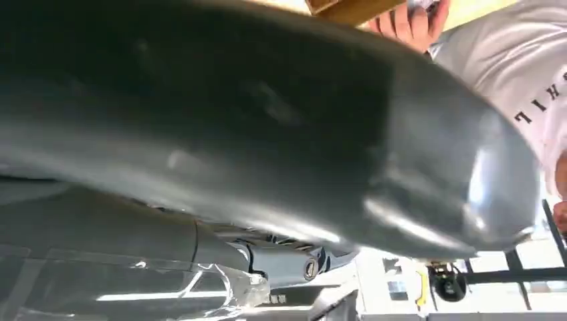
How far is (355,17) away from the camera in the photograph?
295 millimetres

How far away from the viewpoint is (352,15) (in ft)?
0.972

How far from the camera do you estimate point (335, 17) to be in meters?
0.306
